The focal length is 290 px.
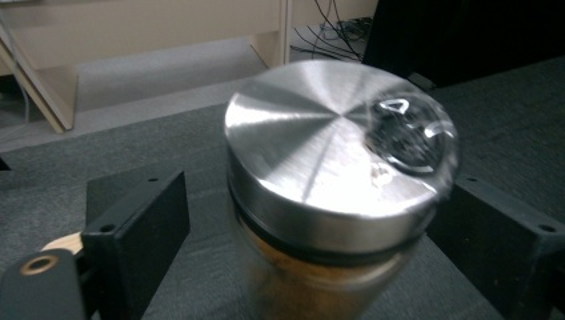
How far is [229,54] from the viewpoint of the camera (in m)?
2.211

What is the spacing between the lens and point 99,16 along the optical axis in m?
1.196

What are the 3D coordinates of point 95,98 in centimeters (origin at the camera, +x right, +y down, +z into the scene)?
(-116.3, -38.7, 178.3)

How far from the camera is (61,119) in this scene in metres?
1.572

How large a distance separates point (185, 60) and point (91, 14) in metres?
0.946

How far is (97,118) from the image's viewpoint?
1.666m

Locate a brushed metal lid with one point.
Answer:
(333,156)

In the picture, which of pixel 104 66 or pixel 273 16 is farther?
pixel 104 66

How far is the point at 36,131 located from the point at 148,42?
89.6 cm

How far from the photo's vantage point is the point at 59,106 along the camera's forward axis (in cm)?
157.0

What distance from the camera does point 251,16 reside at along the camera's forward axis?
1.411m

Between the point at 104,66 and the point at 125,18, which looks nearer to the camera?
the point at 125,18

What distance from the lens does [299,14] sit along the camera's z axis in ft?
5.160

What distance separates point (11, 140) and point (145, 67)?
2.920 ft

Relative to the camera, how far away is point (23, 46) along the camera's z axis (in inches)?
46.64

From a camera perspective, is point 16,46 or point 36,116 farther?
point 36,116

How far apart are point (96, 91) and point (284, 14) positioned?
1289mm

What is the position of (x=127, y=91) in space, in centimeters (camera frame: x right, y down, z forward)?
(-99.5, -44.2, 184.3)
